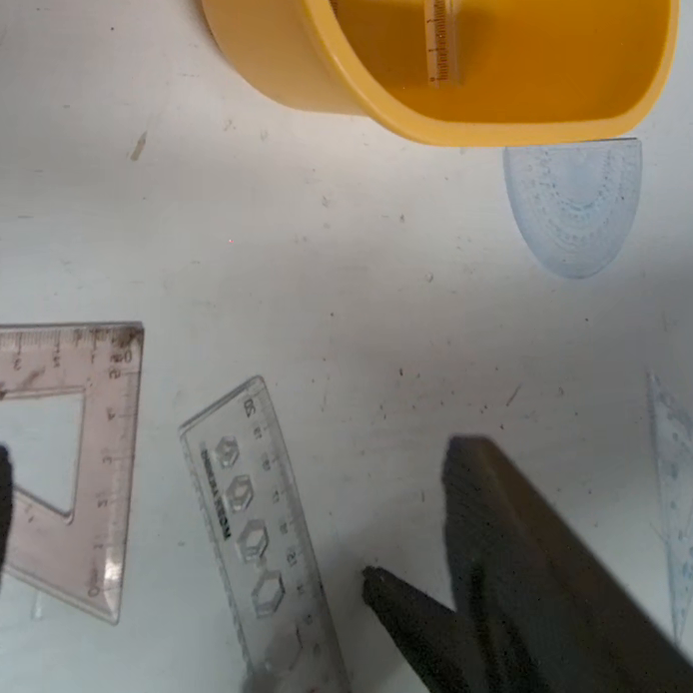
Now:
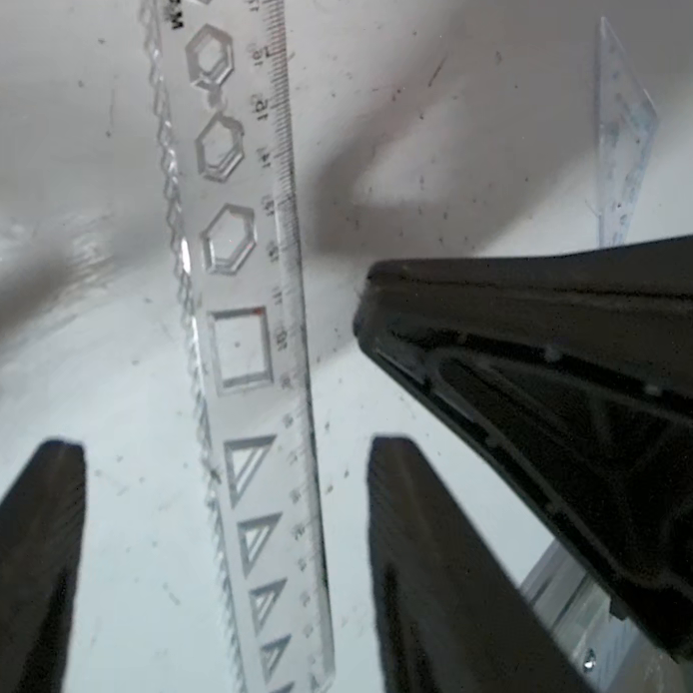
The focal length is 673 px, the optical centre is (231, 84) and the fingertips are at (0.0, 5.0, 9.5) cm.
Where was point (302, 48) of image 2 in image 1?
[424, 373]
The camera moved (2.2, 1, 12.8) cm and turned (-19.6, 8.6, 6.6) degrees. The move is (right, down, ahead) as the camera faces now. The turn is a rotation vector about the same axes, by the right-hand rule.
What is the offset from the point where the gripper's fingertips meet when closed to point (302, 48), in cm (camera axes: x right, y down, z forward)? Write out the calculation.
Match in image 1: (424, 373)
Lens distortion: small, but non-square pixels can throw off triangulation
Depth ≈ 14.0 cm
Right of the camera = (x - centre x) * depth / focal length = (302 - 231) * 14.0 / 673 = 1.5 cm
Down from the camera = (y - centre y) * depth / focal length = (48 - 84) * 14.0 / 673 = -0.7 cm
Offset = (right, down, depth) - fingertips = (1.5, -0.7, 14.0) - (0.0, 5.0, 9.5) = (1.5, -5.7, 4.5) cm
Between the fingers? no
